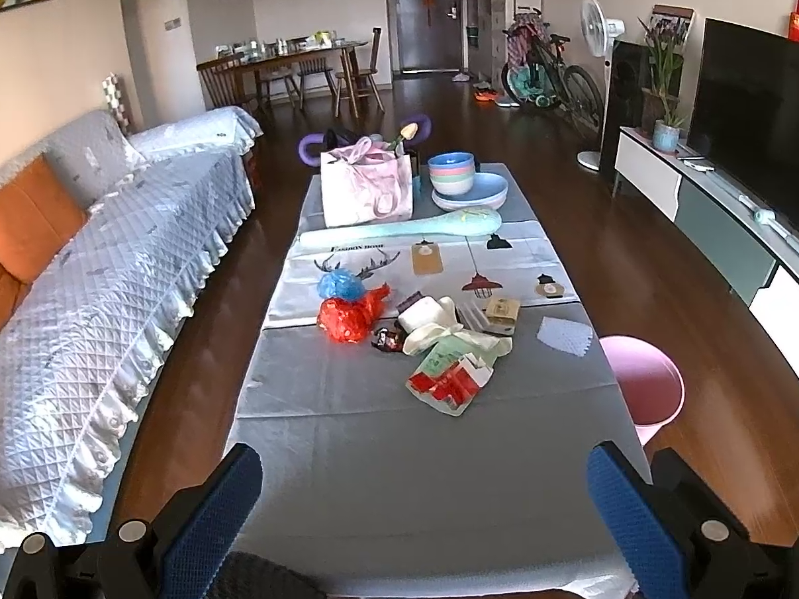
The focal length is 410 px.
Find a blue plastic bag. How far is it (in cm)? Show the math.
Position in the image: (344, 285)
Edge pixels: (318, 282), (365, 286)
Size in the image = sqrt((365 - 318)^2 + (286 - 282)^2) = 47 px
Real size ≈ 8.6 cm
Depth = focal length * real size / size in the image = 410 * 8.6 / 47 = 75.0 cm
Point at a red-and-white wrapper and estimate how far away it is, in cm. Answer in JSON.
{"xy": [449, 386], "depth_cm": 56.7}
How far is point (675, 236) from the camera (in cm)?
168.0
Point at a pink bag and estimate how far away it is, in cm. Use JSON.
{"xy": [367, 191], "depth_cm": 82.1}
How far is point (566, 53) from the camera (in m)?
2.371
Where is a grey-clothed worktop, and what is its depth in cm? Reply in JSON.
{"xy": [425, 482], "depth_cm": 48.4}
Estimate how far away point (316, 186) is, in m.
1.177
